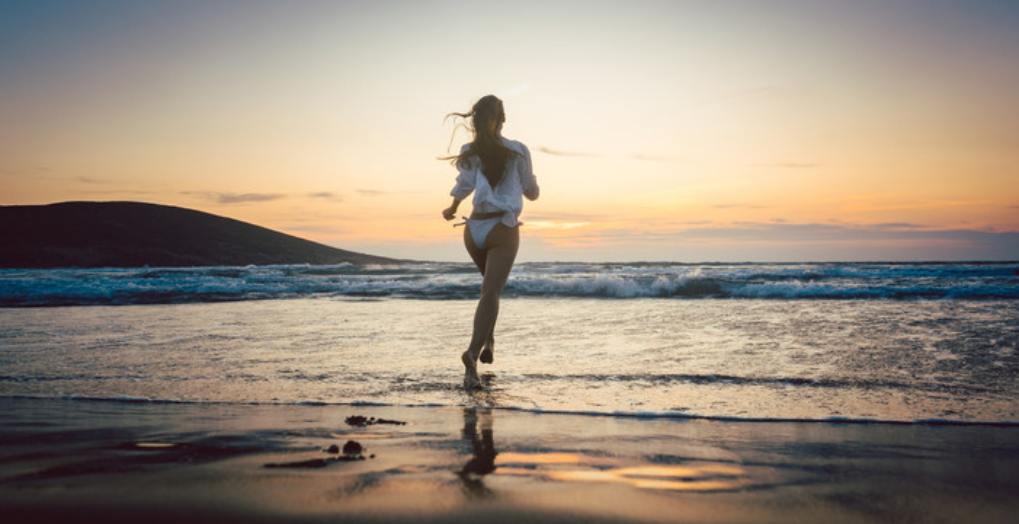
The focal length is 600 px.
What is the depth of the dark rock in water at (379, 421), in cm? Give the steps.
Endpoints: (344, 421), (406, 422)
True span ~ 28.1 cm
Span in pixels = sqrt((406 - 344)**2 + (422 - 421)**2) = 62 px
Depth = focal length * true span / span in pixels = 600 * 28.1 / 62 = 271.9 cm
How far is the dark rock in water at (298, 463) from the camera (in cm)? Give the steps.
Endpoints: (263, 466), (333, 461)
True span ~ 22.2 cm
Span in pixels = sqrt((333 - 263)**2 + (466 - 461)**2) = 70 px
Depth = focal length * true span / span in pixels = 600 * 22.2 / 70 = 190.3 cm
